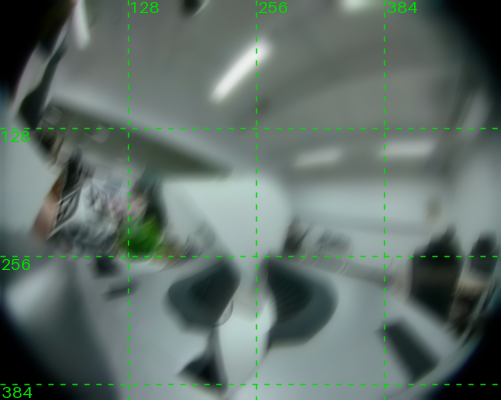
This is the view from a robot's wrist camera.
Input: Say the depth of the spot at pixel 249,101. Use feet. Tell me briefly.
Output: That's 7.9 ft.
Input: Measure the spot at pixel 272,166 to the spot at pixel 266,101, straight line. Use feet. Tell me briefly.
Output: About 9.2 ft.
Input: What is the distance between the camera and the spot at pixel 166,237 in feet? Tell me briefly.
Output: Looks like 7.8 ft.
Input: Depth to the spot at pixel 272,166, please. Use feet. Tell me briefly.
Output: 14.6 ft, roughly.
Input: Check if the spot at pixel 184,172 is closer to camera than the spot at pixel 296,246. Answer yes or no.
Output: No.
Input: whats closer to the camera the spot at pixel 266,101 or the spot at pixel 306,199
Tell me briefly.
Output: That's the spot at pixel 266,101.
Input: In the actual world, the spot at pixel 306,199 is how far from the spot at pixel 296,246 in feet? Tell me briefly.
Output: It's about 6.5 ft.
